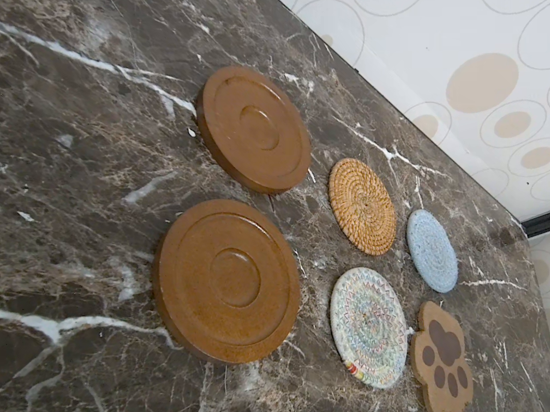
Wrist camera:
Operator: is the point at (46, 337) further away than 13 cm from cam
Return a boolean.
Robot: true
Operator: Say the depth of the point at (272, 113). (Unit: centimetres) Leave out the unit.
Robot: 35.0
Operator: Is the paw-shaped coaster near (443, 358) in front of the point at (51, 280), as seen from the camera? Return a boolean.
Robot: false
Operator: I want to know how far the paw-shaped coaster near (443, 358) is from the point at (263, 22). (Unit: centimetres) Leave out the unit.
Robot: 39.7
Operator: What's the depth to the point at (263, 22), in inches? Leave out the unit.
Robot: 16.1
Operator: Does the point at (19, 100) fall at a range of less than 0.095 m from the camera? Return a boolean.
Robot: false
